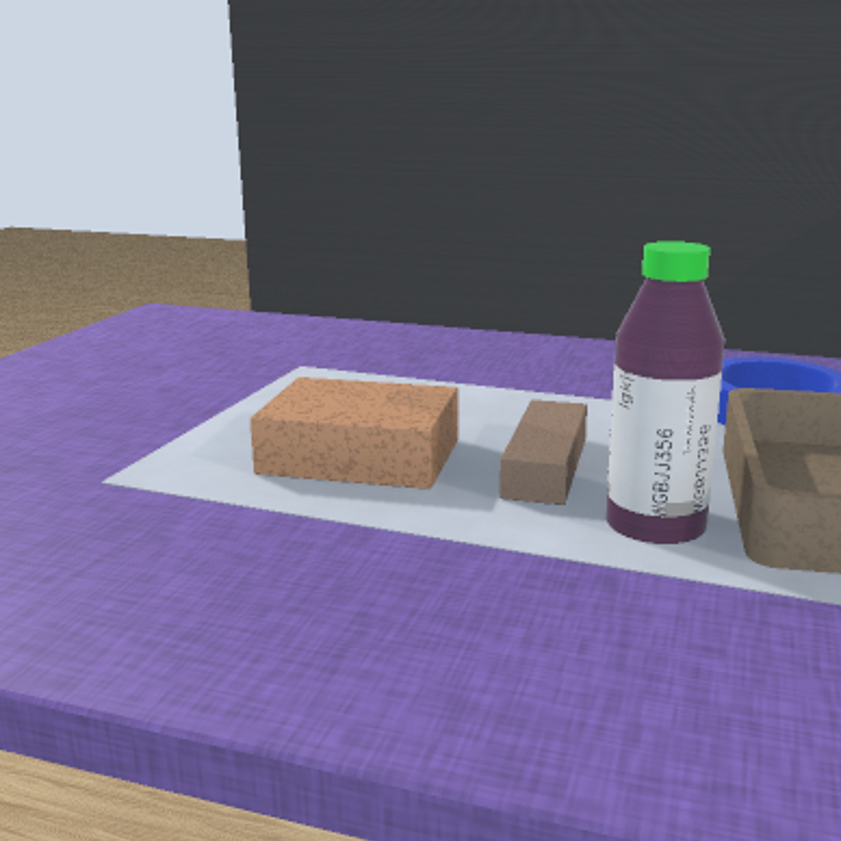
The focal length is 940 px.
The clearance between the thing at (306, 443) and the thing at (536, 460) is 3.9 centimetres.
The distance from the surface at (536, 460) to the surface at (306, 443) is 13.0 centimetres.
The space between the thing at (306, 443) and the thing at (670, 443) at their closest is 9.7 centimetres.
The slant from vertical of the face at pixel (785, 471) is 90 deg.
